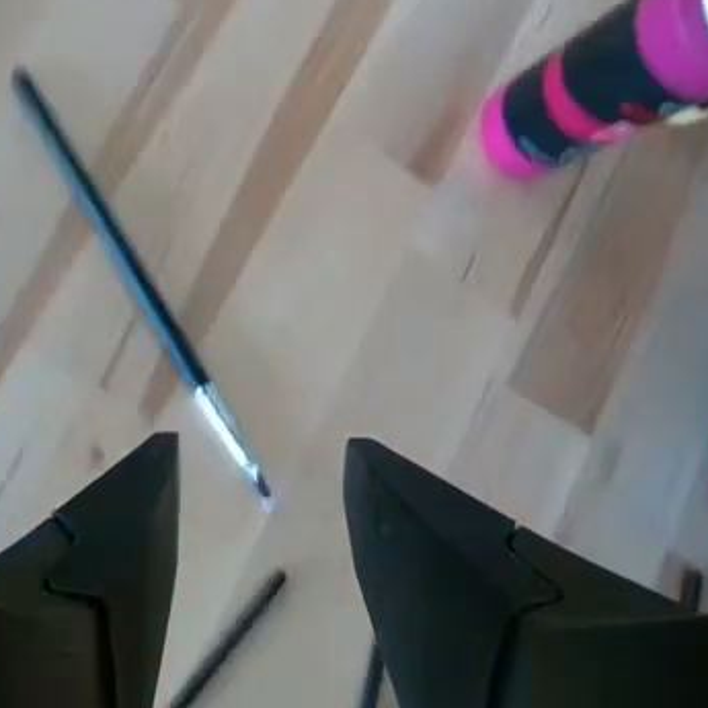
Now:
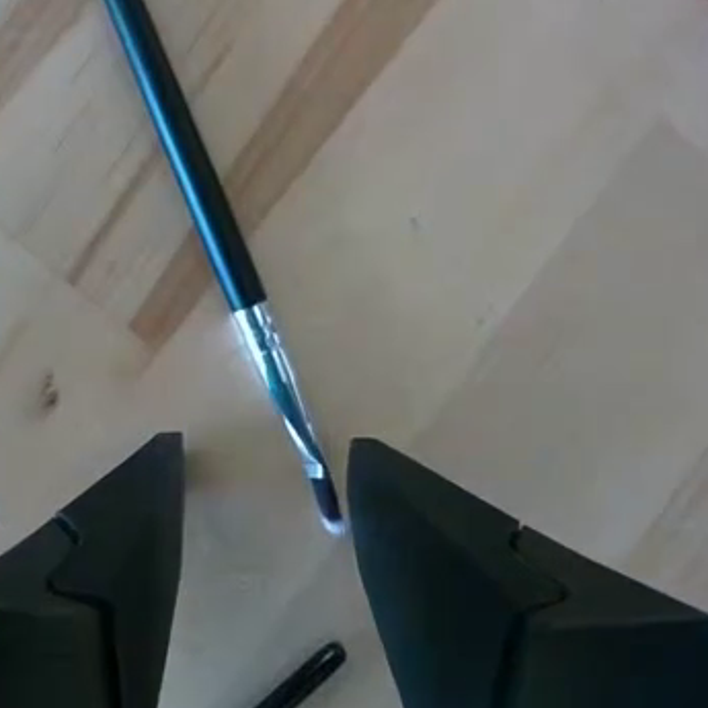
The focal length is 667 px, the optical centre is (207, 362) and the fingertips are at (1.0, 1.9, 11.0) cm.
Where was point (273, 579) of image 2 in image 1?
[237, 540]
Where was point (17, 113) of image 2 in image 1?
[58, 302]
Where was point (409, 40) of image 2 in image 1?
[268, 226]
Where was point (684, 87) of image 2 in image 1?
[420, 229]
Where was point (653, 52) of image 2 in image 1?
[400, 213]
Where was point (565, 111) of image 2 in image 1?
[358, 252]
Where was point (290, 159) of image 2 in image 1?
[213, 301]
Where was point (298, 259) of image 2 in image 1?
[224, 358]
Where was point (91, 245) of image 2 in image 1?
[110, 367]
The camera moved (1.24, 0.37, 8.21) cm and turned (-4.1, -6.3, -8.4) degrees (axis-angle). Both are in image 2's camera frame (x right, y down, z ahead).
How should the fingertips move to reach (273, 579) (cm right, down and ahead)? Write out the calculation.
In image 1: (237, 540)
Lens distortion: small
With the camera's turn undone = (237, 540) rotated by (4.1, 6.3, 8.4) degrees = (287, 499)
Shift in y = 499 - 579 = -80 px
Pixels from centre = 499 - 362 = 137 px
Depth = (focal length * move down - pixels from centre * move ahead) / shift = (667 * 0.37 - 137 * 8.21) / (-80) = (246.79 - 1124.77) / (-80) = -877.98 / (-80) = 11.0 cm
Right of the camera = (x - centre x) * depth / focal length = (273 - 207) * 11.0 / 667 = 1.1 cm
Down from the camera = (y - centre y) * depth / focal length = (579 - 362) * 11.0 / 667 = 3.6 cm
Offset = (right, down, depth) - fingertips = (1.1, 3.6, 11.0) - (1.0, 1.9, 11.0) = (0.1, 1.7, 0.0) cm
Between the fingers? maybe
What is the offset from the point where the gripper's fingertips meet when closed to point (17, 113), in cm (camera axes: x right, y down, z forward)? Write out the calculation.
In image 1: (58, 302)
Lens distortion: small
With the camera's turn undone = (58, 302) rotated by (4.1, 6.3, 8.4) degrees = (146, 239)
Shift in x = 146 - 17 = 129 px
Pixels from centre = 146 - 207 = -61 px
Depth = (focal length * move right - pixels from centre * move ahead) / shift = (667 * 1.24 - (-61) * 8.21) / 129 = (827.08 - (-500.81)) / 129 = 1327.89 / 129 = 10.3 cm
Right of the camera = (x - centre x) * depth / focal length = (17 - 207) * 10.3 / 667 = -2.9 cm
Down from the camera = (y - centre y) * depth / focal length = (113 - 362) * 10.3 / 667 = -3.8 cm
Offset = (right, down, depth) - fingertips = (-2.9, -3.8, 10.3) - (1.0, 1.9, 11.0) = (-3.9, -5.7, -0.7) cm
Between the fingers? no
